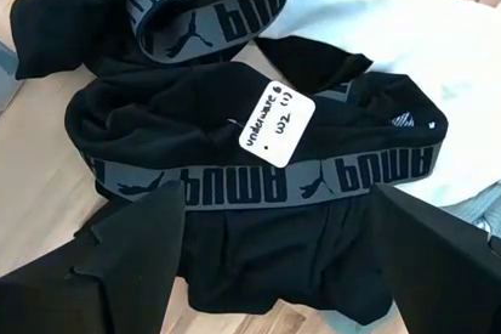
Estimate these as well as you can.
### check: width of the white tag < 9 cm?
Yes

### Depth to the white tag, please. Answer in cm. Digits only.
26.1

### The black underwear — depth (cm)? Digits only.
26.0

